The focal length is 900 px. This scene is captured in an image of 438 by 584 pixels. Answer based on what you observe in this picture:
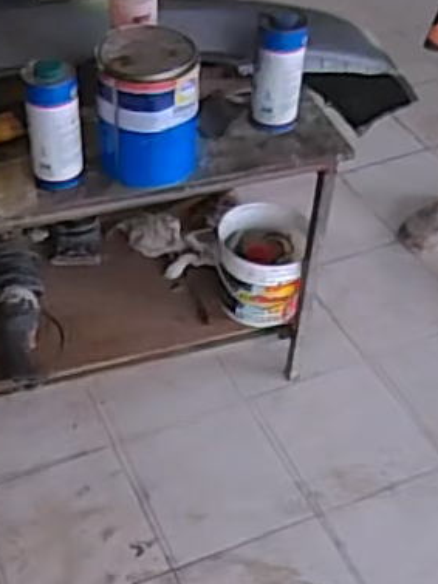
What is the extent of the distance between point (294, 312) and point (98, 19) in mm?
687

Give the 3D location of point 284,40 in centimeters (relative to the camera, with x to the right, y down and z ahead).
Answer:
(10.5, -41.0, 146.8)

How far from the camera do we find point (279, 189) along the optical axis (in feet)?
7.132

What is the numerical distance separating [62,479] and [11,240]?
498 mm

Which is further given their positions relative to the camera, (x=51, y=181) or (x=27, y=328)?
(x=27, y=328)

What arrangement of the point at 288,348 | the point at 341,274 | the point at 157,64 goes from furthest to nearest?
the point at 341,274
the point at 288,348
the point at 157,64

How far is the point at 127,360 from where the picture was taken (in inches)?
68.73

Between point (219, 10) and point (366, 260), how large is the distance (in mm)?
751

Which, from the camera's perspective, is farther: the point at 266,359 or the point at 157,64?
the point at 266,359

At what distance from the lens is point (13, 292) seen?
1.758 m

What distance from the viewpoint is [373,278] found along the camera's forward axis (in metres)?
2.109

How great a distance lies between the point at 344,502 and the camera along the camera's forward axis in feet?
5.623

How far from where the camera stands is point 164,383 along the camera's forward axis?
6.094ft

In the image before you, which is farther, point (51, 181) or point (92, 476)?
point (92, 476)

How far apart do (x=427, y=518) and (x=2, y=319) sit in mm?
886

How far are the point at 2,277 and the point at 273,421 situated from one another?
0.613m

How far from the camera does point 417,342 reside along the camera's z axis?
2004 millimetres

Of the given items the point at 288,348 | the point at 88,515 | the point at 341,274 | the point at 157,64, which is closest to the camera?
the point at 157,64

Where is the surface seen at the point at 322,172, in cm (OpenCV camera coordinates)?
(17.6, -20.6, 155.8)

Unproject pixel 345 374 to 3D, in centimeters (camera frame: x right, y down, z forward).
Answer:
(26.2, 17.1, 192.0)

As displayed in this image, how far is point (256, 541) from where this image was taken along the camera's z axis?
65.99 inches

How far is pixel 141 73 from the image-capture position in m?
1.330

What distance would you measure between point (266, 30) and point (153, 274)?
0.634m
